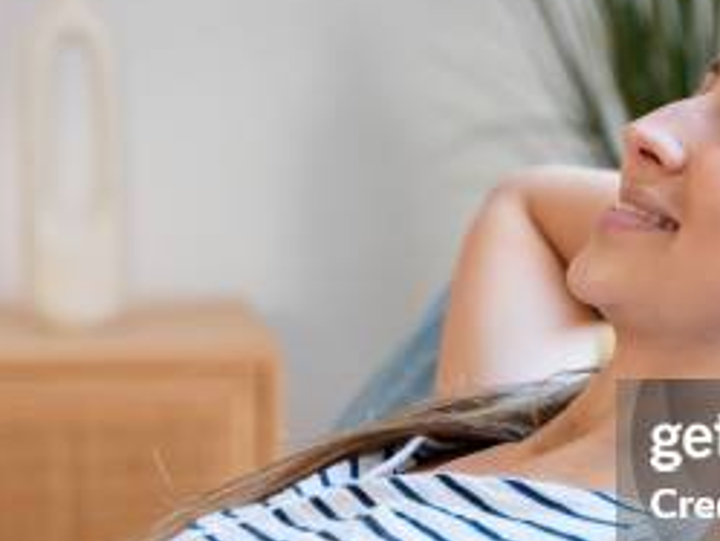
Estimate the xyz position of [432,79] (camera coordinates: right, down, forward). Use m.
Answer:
(0.10, -0.27, 3.53)

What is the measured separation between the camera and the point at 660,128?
1542mm

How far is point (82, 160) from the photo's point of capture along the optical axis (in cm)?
341

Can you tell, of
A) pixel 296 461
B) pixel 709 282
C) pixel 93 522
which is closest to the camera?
pixel 709 282

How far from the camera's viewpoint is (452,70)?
3.52 metres

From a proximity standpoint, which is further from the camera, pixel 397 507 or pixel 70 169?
pixel 70 169

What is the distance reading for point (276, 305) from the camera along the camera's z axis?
3.56m

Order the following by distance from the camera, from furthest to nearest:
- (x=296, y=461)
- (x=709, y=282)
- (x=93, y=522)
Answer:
(x=93, y=522), (x=296, y=461), (x=709, y=282)

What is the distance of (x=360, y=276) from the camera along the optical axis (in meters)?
3.56

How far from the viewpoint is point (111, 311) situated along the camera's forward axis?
3.28 metres

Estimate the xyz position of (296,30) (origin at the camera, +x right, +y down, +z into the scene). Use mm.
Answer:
(-88, -332, 3508)

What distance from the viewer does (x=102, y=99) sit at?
3.25m

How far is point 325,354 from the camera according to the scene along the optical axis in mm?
3573

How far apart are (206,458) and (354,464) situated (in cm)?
135

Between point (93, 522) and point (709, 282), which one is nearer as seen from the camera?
point (709, 282)

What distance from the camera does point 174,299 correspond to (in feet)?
11.6

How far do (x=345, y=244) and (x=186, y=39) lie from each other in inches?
14.2

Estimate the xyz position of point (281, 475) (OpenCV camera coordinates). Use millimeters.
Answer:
(-55, 145, 1796)

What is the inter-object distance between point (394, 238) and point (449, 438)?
1.75 metres

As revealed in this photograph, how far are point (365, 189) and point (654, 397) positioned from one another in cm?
196

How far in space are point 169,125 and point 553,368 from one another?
5.30ft

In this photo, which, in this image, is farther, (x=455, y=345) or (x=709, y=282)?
(x=455, y=345)

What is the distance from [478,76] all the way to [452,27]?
3.0 inches
